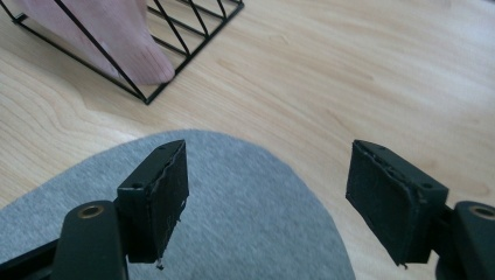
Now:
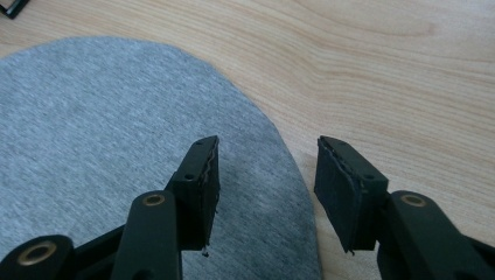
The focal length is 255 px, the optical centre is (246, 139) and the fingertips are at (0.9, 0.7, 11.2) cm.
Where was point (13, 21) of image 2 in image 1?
[148, 107]
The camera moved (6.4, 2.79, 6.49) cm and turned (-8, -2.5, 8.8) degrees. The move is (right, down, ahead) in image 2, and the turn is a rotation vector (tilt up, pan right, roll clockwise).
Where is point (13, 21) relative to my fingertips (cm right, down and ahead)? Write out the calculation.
Same point in image 1: (148, 107)
Lens distortion: small
Corrected for the turn = (148, 107) rotated by (8, 2.5, -8.8) degrees = (152, 86)
Disparity in x = 152 - 13 = 139 px
Pixels from centre = 152 - 246 = -94 px
Depth = (focal length · move right - pixels from centre · move ahead) / disparity = (255 · 6.4 - (-94) · 6.49) / 139 = (1632 - (-610.06)) / 139 = 2242.06 / 139 = 16.1 cm
Right of the camera ≈ -14.9 cm
Down from the camera ≈ -7.5 cm
From the fingertips = (right, down, depth) - fingertips = (-14.9, -7.5, 16.1) - (0.9, 0.7, 11.2) = (-15.8, -8.2, 4.9) cm
Is that point where the fingertips would close? no
